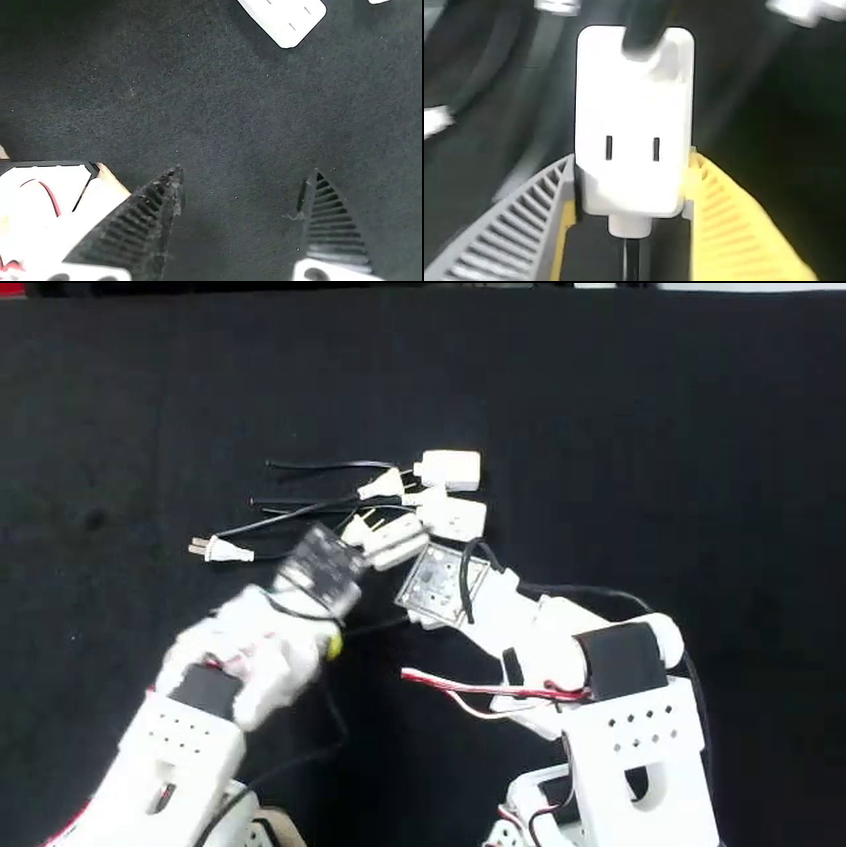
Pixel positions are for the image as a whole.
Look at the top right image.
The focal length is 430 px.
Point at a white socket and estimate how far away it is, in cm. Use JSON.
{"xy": [634, 108], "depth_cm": 11.9}
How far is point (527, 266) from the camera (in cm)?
8.6
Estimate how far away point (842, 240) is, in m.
0.150
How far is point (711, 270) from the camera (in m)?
0.086
